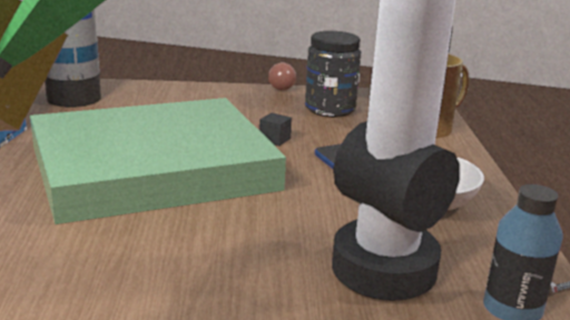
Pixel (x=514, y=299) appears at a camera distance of 58 cm.
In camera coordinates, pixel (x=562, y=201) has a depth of 230 cm.
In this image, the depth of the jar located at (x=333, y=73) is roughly 98 cm.
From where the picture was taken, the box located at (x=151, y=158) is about 75 cm away.
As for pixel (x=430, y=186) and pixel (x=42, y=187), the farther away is pixel (x=42, y=187).
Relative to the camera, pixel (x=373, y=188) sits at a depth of 58 cm.
